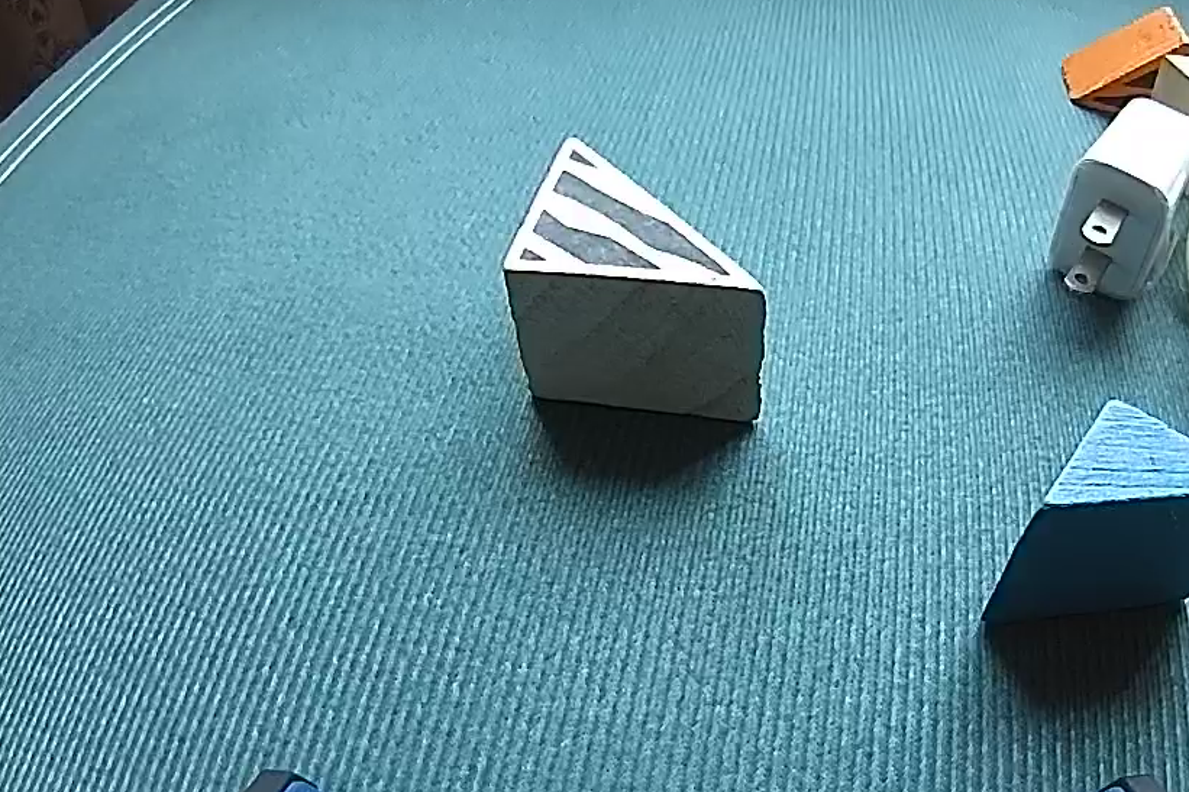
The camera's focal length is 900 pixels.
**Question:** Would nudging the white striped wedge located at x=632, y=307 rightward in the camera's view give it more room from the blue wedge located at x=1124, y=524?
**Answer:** No.

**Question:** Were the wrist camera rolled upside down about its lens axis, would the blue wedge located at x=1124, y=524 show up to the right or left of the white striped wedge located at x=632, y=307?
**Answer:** Left.

